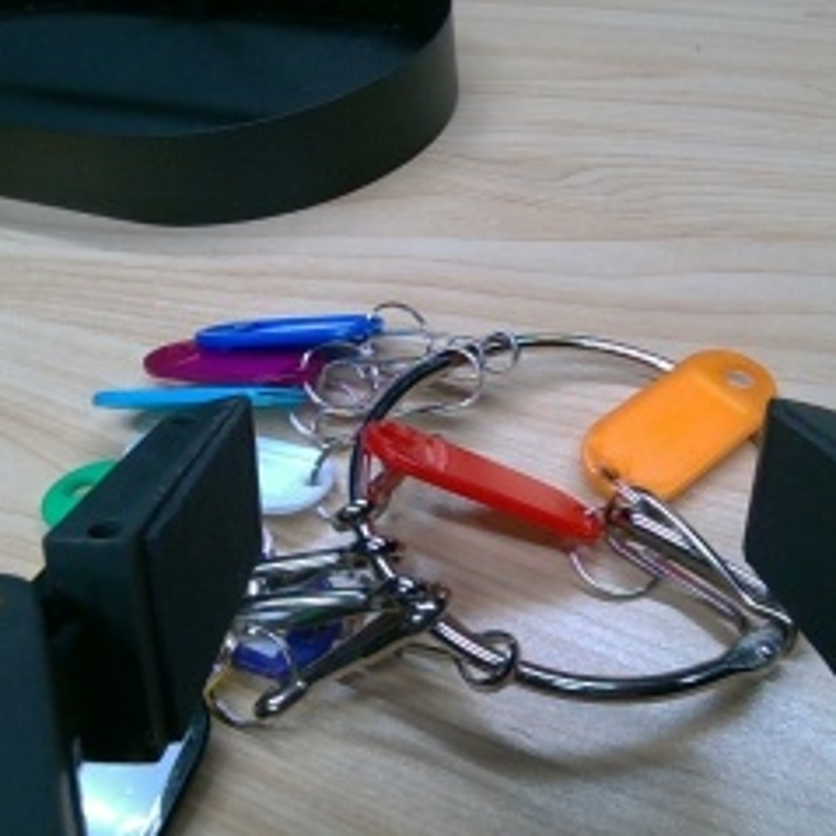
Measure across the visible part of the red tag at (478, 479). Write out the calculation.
True size ≈ 4.7 cm
Edges: (365, 438), (602, 524)
Size in pixels = √((602 − 365)² + (524 − 438)²) = 252 px
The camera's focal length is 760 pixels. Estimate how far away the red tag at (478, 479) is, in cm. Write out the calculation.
Depth = focal length × true size / size in pixels = 760 × 4.7 / 252 = 14.2 cm
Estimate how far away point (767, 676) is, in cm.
12.6
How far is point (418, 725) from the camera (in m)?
0.126
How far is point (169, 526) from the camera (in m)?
0.072
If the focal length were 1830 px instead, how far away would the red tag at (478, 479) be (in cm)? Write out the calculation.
Depth = focal length × true size / size in pixels = 1830 × 4.7 / 252 = 34.1 cm
